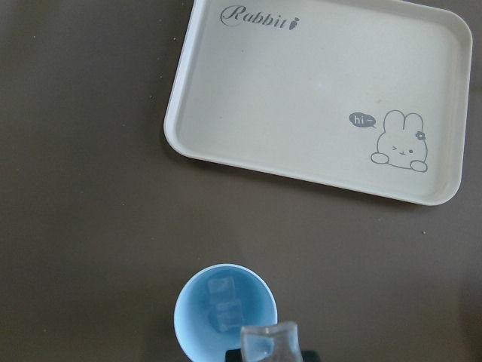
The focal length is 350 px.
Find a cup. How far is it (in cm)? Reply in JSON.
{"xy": [224, 298], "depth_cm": 33.0}
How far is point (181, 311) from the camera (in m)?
0.268
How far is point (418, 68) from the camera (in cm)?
38.3
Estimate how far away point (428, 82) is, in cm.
38.0
